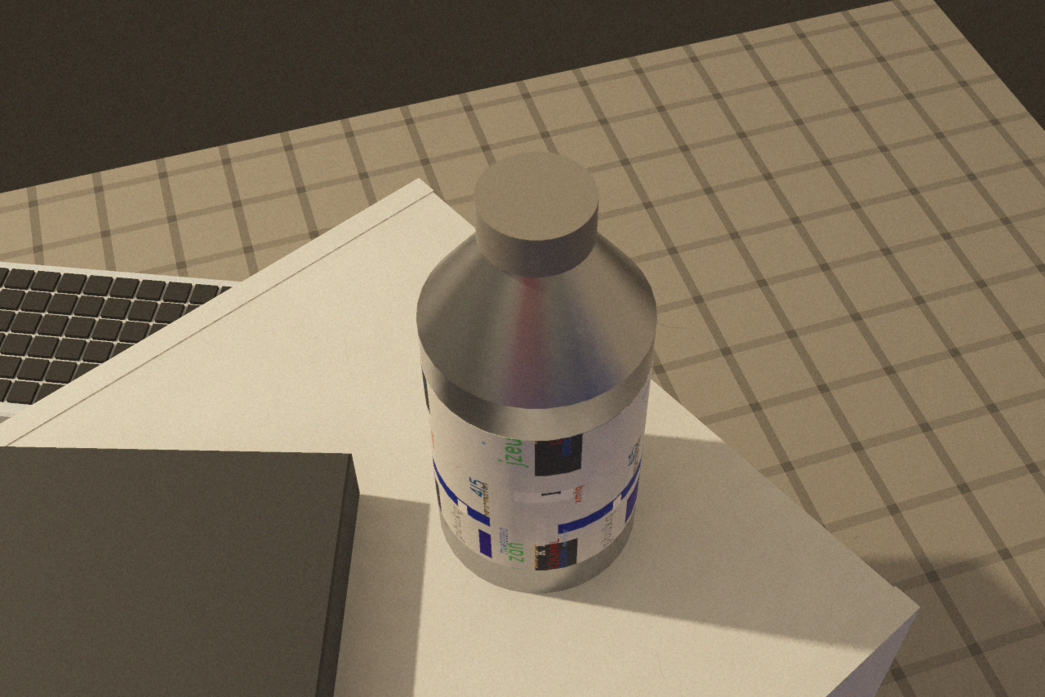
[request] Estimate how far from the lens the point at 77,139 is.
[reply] Approximately 87.4 inches.
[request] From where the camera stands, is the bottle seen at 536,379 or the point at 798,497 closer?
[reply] The bottle seen at 536,379.
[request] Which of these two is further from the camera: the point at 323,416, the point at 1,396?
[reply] The point at 1,396.
